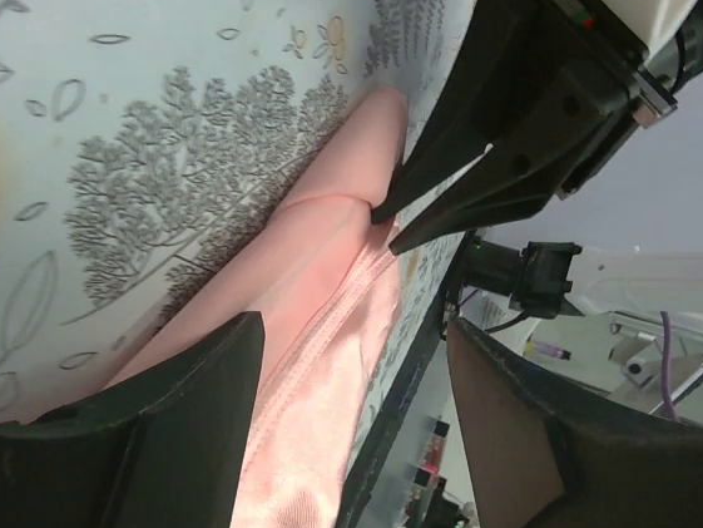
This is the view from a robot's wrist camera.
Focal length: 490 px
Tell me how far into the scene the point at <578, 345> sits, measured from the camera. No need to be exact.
about 127 inches
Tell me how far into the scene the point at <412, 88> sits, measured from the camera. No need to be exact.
about 11 inches
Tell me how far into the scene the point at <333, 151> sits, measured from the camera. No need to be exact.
about 8 inches
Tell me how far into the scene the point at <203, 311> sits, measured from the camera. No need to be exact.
about 5 inches
